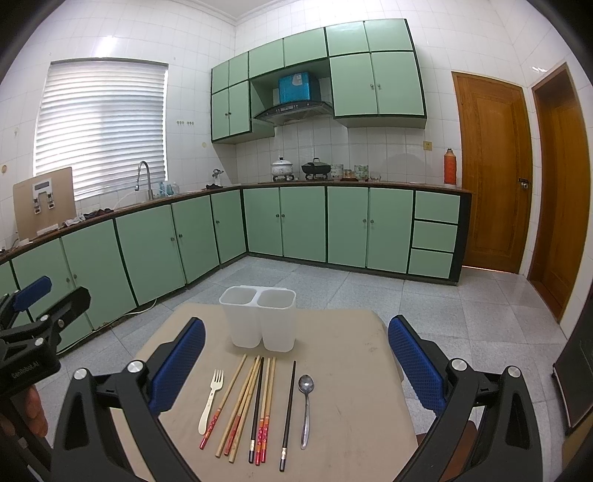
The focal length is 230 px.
the white two-compartment holder at (259,315) how wide
=> It measures about 0.14 m.
Which is closest to the camera between the pale fork at (211,399) and the worktop at (352,356)?
=> The closer one is the pale fork.
I need the actual distance from the metal spoon at (306,404) to the white two-compartment holder at (259,315), not the on-screen one.
=> Close to 0.19 m.
Between the white two-compartment holder at (259,315) and the metal spoon at (306,404), which is further from where the shot was taken?
=> The white two-compartment holder.
